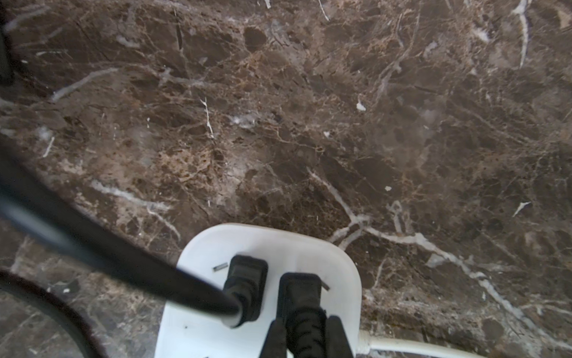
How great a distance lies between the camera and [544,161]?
0.174 m

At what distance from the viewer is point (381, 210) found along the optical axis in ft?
0.534

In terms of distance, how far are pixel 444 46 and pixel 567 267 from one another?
0.581 feet

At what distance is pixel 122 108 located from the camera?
0.167 metres

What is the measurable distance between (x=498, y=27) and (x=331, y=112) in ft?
0.510

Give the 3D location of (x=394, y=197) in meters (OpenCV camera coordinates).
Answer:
(0.075, 0.012, 0.165)

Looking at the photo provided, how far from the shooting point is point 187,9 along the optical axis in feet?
0.591

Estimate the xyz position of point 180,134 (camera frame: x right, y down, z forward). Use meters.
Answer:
(-0.066, -0.026, 0.166)

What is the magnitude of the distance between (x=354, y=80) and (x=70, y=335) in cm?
22.5

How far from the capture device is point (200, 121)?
6.61 inches

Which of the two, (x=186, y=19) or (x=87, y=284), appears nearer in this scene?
(x=87, y=284)

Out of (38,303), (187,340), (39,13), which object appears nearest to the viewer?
(187,340)

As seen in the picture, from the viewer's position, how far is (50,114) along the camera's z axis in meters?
0.165

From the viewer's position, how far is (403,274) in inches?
6.17

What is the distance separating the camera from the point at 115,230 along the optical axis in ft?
0.509

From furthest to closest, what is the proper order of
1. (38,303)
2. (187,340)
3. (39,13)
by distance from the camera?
(39,13) > (38,303) > (187,340)

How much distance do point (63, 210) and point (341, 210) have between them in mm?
138

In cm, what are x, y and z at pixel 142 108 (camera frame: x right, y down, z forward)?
(-9.0, -4.1, 16.8)

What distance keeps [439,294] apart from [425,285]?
0.036 feet

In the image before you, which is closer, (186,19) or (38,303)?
(38,303)

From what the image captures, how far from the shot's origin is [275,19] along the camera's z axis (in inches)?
7.17

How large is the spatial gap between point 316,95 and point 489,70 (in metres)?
0.139
